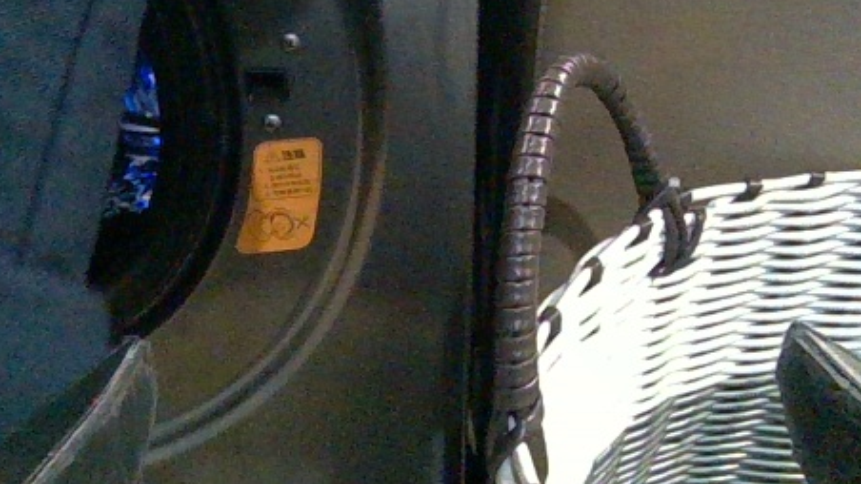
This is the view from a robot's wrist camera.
Query: For someone behind the camera facing the same way, is the woven basket located at 690,343 on their left-hand side?
Result: No.
Query: To move the woven basket located at 690,343 away from the middle of the image, do I slide it left or right?
Result: Right.
